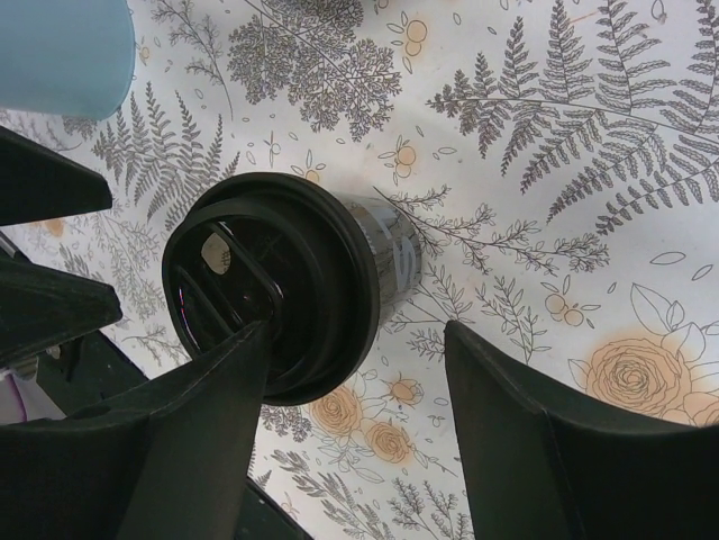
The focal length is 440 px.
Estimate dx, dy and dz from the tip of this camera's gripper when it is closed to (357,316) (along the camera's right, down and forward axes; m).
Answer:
(0.001, -0.005, 0.001)

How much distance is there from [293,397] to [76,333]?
0.240ft

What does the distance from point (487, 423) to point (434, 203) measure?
0.494 ft

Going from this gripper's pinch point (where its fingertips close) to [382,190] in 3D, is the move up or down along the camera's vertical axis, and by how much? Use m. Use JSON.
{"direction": "up", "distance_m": 0.066}

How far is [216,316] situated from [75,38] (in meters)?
0.245

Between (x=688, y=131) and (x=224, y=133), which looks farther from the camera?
(x=224, y=133)

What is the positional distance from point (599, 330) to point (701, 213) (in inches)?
2.52

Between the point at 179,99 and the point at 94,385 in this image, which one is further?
the point at 94,385

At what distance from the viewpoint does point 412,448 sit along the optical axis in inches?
10.50

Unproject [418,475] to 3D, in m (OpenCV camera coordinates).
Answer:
(0.036, 0.122, 0.268)

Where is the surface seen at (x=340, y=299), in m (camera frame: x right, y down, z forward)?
(-0.006, 0.008, 0.145)

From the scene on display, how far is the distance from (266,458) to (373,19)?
0.299m

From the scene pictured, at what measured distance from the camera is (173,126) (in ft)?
1.015

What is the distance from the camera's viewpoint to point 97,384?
0.426 metres

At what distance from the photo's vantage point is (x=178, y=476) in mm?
76

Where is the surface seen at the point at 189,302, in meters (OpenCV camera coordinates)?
(-0.064, 0.010, 0.165)

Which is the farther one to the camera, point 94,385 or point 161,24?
point 94,385

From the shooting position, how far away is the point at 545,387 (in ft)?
0.291

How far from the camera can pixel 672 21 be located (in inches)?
6.76

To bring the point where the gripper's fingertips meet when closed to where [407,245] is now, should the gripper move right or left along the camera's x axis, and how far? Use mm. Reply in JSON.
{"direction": "right", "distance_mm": 24}

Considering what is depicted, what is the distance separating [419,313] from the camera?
0.811ft

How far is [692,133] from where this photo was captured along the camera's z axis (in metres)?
0.175

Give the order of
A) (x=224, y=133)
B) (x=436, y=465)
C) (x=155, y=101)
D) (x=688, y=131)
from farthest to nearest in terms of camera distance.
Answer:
(x=155, y=101)
(x=224, y=133)
(x=436, y=465)
(x=688, y=131)

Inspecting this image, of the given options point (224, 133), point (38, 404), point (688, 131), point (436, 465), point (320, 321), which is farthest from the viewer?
point (38, 404)

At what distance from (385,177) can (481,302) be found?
0.084 m

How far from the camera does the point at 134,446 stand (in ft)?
0.201

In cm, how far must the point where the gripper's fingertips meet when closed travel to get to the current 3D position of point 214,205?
6.5
